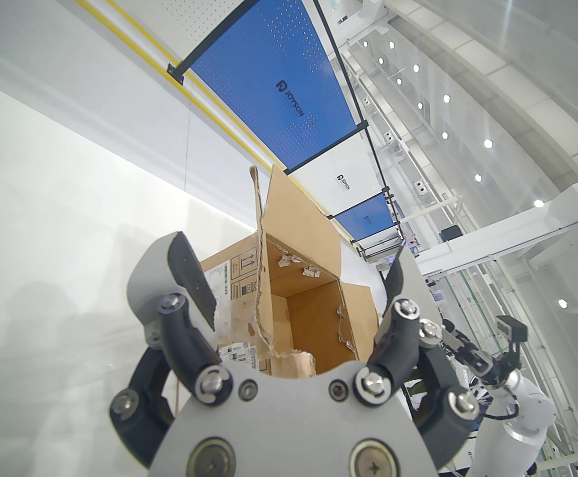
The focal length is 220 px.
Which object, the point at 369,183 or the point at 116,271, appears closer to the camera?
the point at 116,271

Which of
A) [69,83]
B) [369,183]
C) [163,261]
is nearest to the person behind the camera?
[163,261]

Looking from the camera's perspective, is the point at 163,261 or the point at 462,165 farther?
the point at 462,165

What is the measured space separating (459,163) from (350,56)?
4.611 metres

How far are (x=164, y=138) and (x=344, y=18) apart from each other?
7330 mm

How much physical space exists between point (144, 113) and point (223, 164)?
59.3 cm

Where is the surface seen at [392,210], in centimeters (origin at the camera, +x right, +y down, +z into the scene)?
(183.3, -52.9, 401.5)

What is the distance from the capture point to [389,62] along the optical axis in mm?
6398

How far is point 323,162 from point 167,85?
1756 mm

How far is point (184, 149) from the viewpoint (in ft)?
4.533

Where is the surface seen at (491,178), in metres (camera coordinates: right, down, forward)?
(5.229, -1.602, 5.431)

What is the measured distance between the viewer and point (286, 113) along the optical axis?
6.650 feet

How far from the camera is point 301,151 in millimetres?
2443

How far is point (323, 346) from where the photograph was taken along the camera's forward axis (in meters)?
0.486

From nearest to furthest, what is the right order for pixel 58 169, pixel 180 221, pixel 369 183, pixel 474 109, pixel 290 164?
pixel 58 169, pixel 180 221, pixel 290 164, pixel 369 183, pixel 474 109

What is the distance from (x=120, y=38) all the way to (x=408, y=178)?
21.857ft

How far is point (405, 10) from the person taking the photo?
566.5 cm

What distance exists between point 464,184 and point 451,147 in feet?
3.694

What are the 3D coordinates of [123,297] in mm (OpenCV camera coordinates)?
(-223, 76, 272)

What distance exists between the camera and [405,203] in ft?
20.192

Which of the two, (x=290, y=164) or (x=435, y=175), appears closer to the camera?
(x=290, y=164)

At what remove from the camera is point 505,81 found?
14.142 ft

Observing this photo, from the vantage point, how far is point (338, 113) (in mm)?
2123
